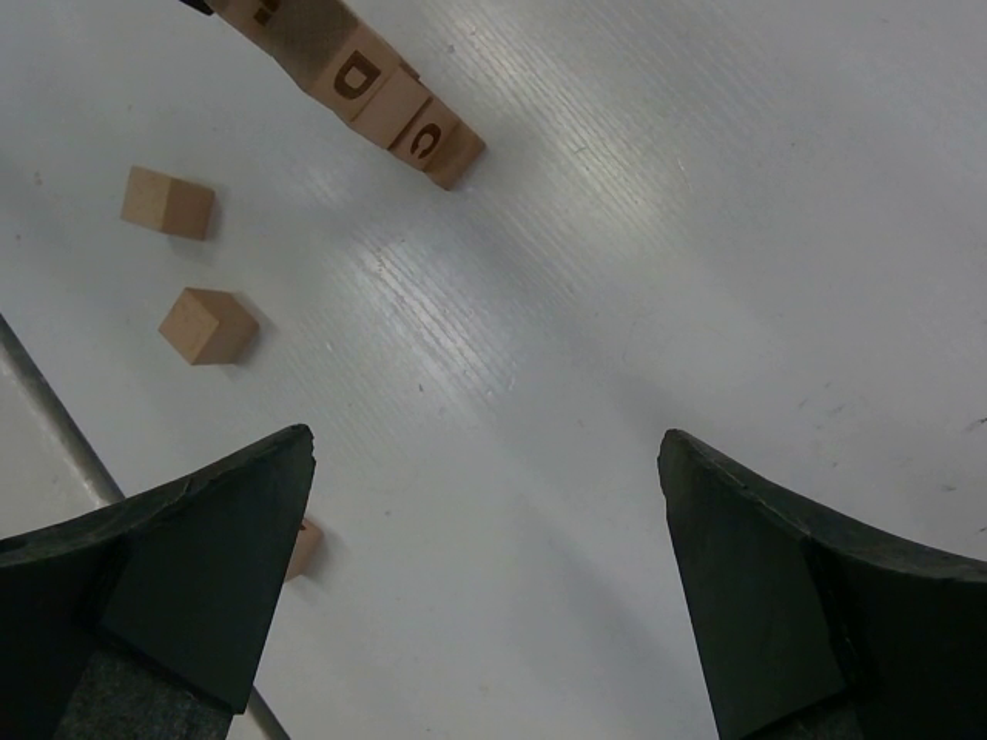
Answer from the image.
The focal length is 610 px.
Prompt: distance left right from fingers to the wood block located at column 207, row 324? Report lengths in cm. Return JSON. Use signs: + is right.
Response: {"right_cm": -14.9}

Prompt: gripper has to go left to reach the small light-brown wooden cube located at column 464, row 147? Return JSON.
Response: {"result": true}

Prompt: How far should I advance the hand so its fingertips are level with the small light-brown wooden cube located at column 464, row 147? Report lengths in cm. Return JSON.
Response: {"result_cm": 17.8}

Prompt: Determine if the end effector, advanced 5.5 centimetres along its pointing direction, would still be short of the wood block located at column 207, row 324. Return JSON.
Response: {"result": true}

